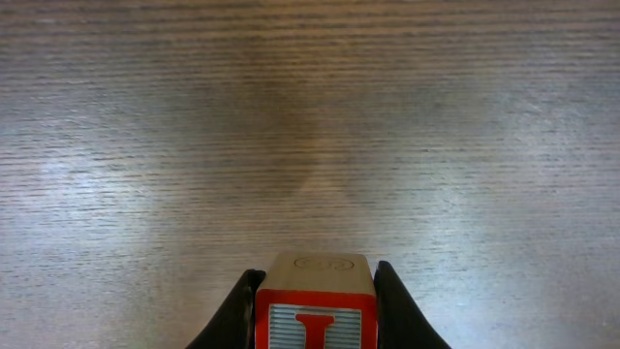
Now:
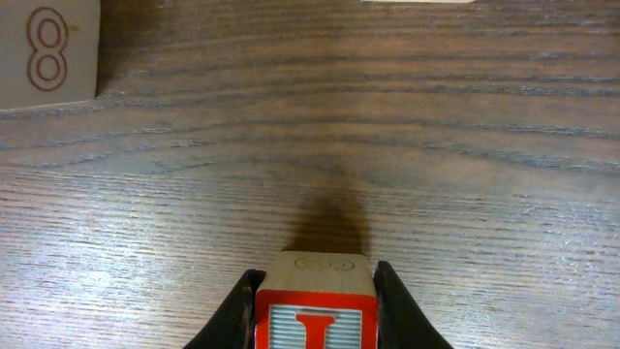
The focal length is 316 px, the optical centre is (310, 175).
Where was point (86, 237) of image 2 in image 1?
out of view
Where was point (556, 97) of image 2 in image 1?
out of view
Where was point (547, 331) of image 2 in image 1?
[489, 123]
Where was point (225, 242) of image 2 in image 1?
[134, 57]
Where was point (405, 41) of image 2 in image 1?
out of view
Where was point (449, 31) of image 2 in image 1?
out of view
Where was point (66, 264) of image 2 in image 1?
out of view
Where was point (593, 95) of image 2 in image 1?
out of view
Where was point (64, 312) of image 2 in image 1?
out of view
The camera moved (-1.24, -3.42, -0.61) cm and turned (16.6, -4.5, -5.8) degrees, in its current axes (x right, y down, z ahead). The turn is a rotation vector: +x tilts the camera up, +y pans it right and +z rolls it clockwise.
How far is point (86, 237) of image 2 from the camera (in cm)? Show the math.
In image 1: out of view, so can't triangulate
Depth by eye ≈ 11.3 cm
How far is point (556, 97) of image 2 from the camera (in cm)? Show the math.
In image 1: out of view, so can't triangulate
Depth by eye ≈ 8.5 cm
